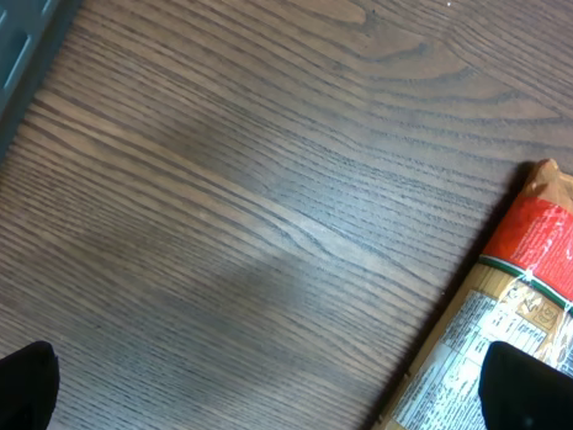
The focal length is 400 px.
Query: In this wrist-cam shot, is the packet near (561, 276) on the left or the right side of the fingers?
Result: Right
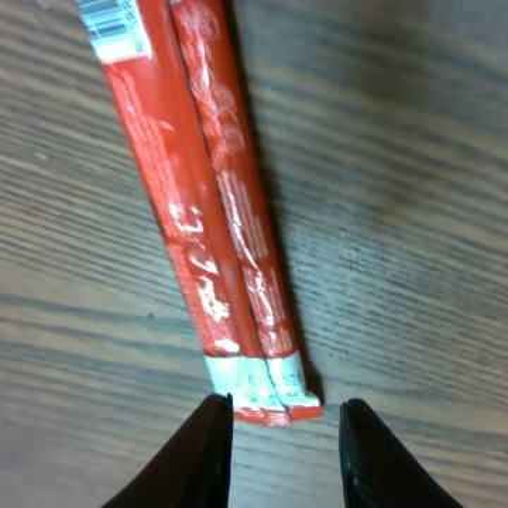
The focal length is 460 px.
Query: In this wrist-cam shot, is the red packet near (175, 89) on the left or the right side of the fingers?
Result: Left
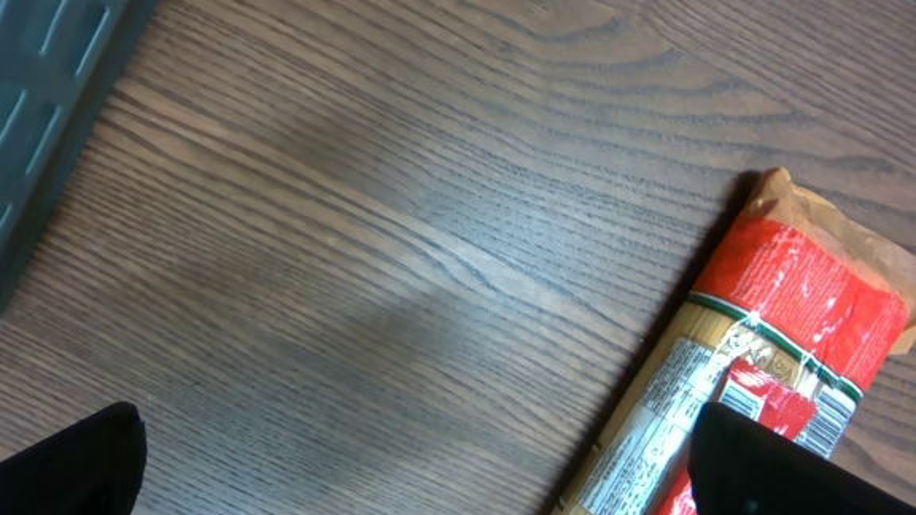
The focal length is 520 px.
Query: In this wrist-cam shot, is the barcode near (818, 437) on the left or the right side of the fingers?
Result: Right
